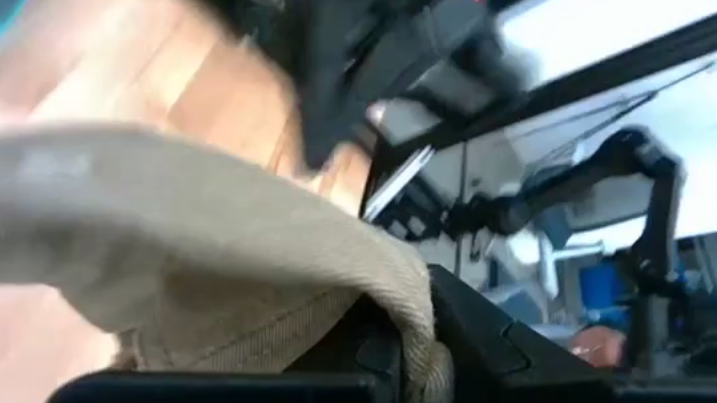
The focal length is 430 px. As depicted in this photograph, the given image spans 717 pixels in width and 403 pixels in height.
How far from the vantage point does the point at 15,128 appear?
37.7 cm

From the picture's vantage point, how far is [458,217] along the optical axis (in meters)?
0.919

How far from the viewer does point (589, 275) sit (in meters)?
3.422

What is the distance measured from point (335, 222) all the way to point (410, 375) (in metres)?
0.036

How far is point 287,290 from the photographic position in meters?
0.087

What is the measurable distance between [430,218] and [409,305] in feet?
2.728

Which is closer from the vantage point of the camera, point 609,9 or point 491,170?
point 609,9

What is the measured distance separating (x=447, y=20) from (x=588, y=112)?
397.2 cm

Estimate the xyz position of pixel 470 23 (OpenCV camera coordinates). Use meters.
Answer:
(0.058, -0.092, 0.224)

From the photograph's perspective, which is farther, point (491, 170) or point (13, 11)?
point (491, 170)

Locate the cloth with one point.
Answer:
(196, 216)

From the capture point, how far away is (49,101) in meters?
0.405

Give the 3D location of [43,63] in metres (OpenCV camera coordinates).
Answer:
(-0.302, -0.132, 0.410)

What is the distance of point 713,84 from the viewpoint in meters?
3.070

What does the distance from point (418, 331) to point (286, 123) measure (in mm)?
609

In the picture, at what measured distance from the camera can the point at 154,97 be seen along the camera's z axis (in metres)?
0.493

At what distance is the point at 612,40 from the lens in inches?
115.45

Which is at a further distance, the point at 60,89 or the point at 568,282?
the point at 568,282
